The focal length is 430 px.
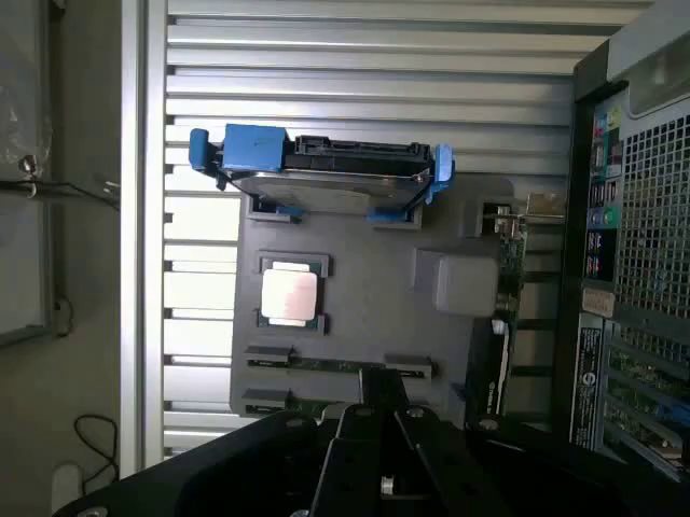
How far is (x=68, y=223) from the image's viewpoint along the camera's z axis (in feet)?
4.005

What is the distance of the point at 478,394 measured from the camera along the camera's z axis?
0.280 meters

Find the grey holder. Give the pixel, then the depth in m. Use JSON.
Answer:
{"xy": [367, 237], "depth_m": 0.340}

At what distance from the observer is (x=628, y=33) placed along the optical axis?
0.256 metres

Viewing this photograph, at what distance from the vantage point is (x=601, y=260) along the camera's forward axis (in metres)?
0.302

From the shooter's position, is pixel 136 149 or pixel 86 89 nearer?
pixel 136 149

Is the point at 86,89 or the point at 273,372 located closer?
the point at 273,372

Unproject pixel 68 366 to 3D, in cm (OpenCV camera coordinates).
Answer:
(-81.9, 30.7, 124.7)

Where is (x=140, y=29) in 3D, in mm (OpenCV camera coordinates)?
(-169, -195, 349)

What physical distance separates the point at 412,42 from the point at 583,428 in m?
0.337

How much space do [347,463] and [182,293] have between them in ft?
1.003

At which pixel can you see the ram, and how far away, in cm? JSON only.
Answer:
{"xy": [336, 364], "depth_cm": 34.4}

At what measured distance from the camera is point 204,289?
355 mm

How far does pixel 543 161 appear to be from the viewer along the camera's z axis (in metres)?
0.341

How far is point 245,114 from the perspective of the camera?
0.347 metres

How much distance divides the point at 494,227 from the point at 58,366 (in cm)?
139.2

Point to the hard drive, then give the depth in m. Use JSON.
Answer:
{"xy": [323, 172], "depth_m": 0.192}

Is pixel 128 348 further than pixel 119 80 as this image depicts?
No

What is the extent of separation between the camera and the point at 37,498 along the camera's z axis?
50.49 inches

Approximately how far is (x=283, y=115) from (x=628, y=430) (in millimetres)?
348
